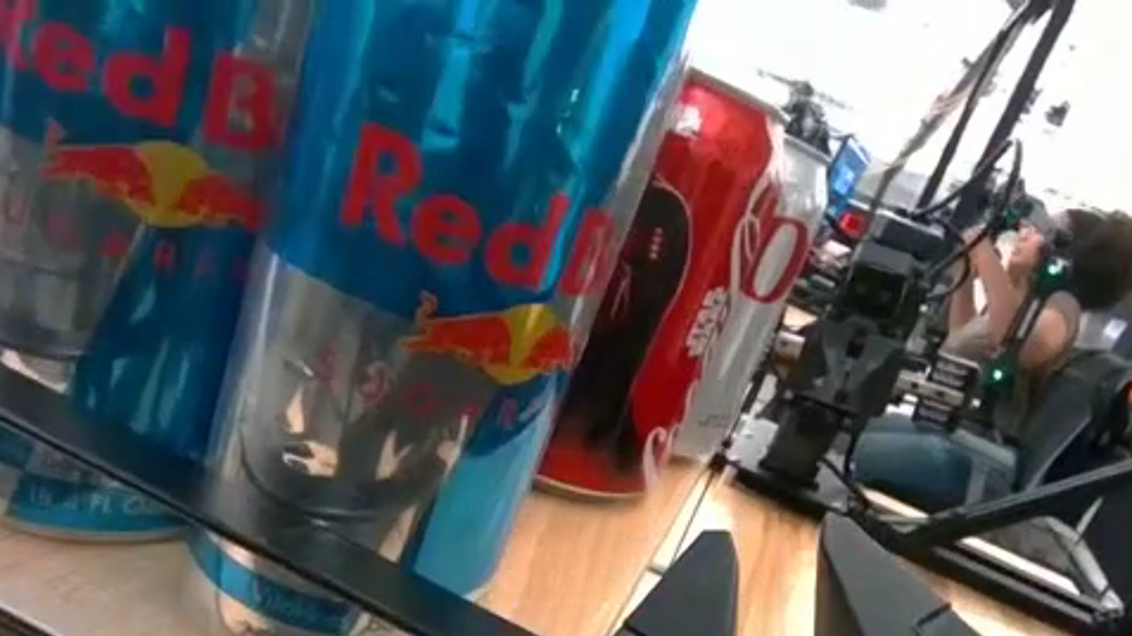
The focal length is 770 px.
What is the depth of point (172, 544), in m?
0.143
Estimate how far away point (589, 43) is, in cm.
10.3
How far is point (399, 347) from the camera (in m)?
0.109
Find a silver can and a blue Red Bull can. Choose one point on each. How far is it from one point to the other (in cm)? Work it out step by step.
Silver can: at (803, 169), depth ≈ 27.1 cm
Blue Red Bull can: at (129, 103), depth ≈ 11.3 cm
Difference across the image ≈ 13.5 cm
Depth difference = 27.1 - 11.3 = 15.8 cm
Straight-line distance = √(difference across the image² + depth difference²) = √(13.5² + 15.8²) = 20.8 cm
